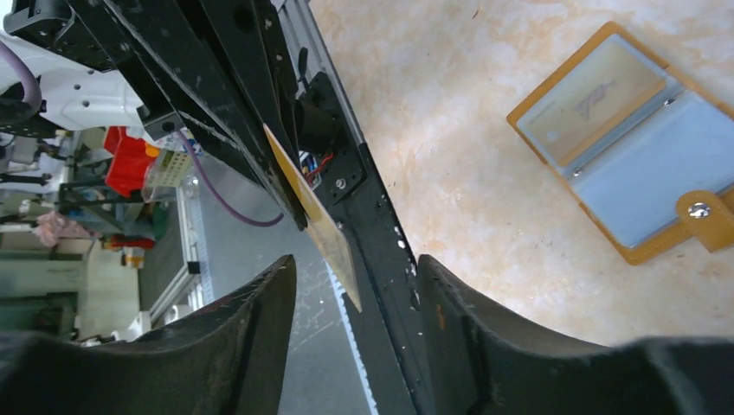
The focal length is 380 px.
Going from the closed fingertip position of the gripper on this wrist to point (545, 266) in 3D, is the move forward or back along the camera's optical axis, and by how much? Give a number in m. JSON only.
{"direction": "forward", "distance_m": 0.157}

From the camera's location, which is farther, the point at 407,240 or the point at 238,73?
the point at 407,240

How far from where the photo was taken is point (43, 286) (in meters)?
3.84

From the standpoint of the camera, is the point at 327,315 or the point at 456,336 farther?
the point at 327,315

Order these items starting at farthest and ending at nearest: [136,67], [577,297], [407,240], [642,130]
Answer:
1. [407,240]
2. [577,297]
3. [642,130]
4. [136,67]

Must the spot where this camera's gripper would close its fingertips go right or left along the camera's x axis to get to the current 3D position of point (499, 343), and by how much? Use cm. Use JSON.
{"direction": "right", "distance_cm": 2.8}

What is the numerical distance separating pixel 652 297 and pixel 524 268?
90 millimetres

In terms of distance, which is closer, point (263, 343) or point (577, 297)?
point (263, 343)

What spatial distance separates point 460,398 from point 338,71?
51.0 cm

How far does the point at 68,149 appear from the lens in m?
2.50

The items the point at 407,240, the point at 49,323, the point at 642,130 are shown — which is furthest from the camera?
the point at 49,323

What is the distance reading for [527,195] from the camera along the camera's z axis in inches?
12.70

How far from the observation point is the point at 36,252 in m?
3.75

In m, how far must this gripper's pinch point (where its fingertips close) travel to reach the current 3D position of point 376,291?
0.29

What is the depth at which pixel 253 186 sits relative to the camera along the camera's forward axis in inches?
26.24

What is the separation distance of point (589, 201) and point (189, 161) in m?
0.81

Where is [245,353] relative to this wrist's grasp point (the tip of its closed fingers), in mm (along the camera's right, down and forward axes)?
(-23, 11, -66)

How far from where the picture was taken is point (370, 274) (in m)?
0.44

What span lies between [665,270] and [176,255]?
3.54 meters

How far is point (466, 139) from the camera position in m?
0.37

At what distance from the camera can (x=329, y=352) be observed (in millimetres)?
478

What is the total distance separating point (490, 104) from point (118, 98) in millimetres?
386

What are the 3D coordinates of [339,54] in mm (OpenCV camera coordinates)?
(-39, -222, 534)

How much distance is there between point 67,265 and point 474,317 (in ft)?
16.70

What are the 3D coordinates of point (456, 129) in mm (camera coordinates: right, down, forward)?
(91, -82, 381)

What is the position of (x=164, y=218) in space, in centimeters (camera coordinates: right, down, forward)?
(-195.0, 8.0, 356.9)

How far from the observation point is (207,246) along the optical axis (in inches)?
30.72
